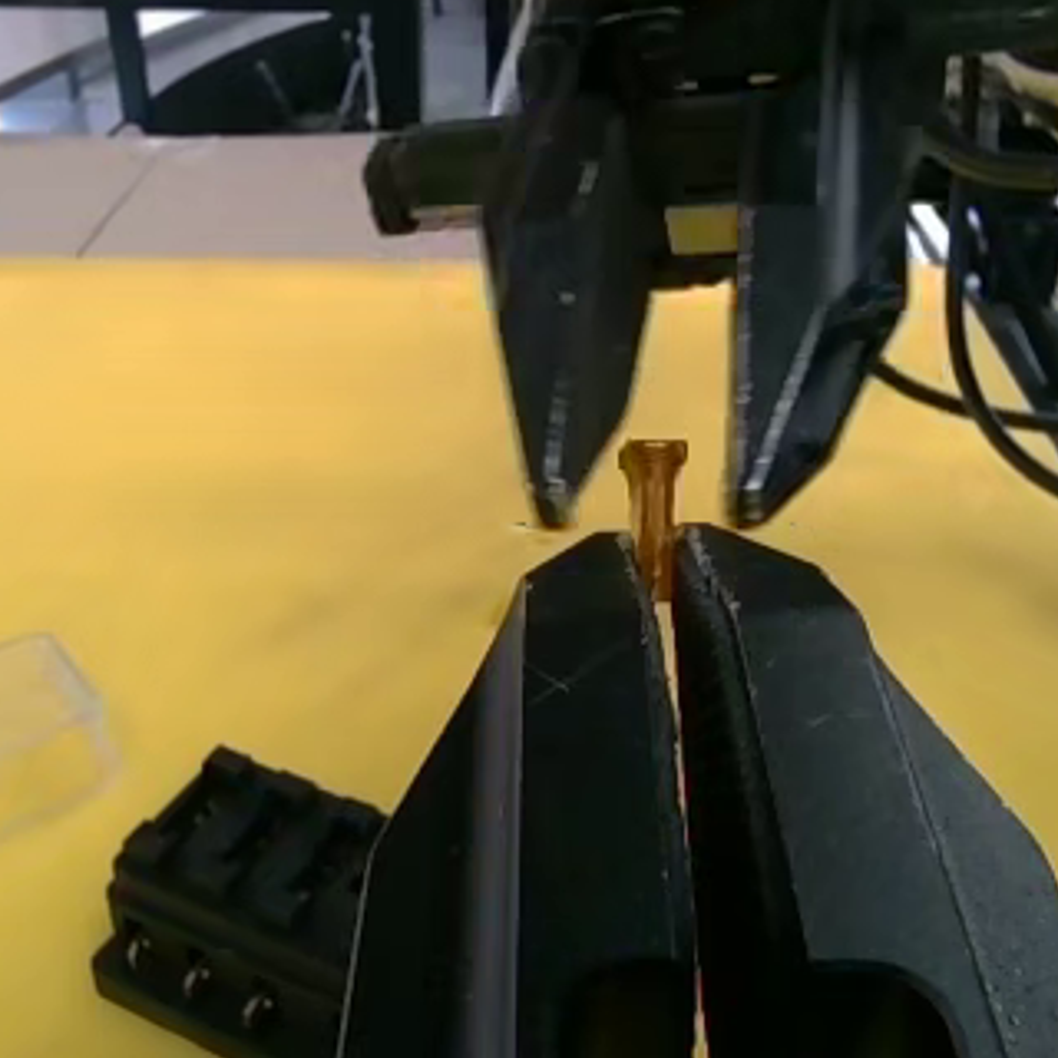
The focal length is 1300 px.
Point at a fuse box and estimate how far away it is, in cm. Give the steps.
Location: (243, 907)
Endpoints: (205, 1047), (267, 770)
Size in pixels = √((267 − 205)² + (1047 − 770)²) = 284 px
Physical size ≈ 4.8 cm
Depth = focal length × physical size / size in pixels = 1300 × 4.8 / 284 = 22.0 cm
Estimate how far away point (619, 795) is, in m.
0.066
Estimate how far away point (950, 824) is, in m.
0.066
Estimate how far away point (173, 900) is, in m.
0.222
